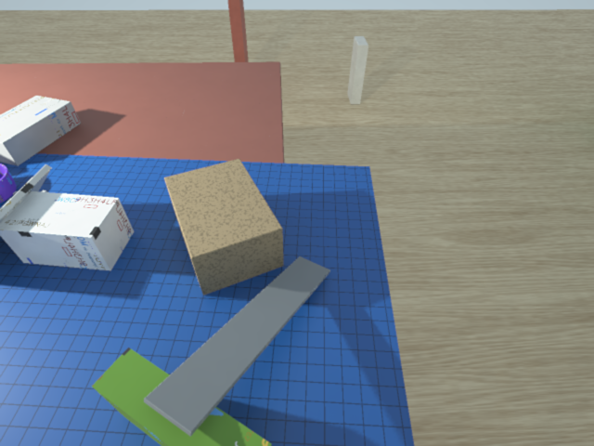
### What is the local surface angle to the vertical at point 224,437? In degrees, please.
About 90 degrees

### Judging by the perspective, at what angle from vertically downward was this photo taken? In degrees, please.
About 45 degrees

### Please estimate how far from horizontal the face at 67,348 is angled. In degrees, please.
About 0 degrees

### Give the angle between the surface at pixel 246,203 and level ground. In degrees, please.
About 0 degrees

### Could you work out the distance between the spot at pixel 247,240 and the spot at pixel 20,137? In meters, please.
About 0.444m

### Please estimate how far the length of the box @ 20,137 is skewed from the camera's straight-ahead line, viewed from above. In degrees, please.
About 17 degrees

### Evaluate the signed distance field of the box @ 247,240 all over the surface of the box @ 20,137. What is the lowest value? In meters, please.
About 0.292m

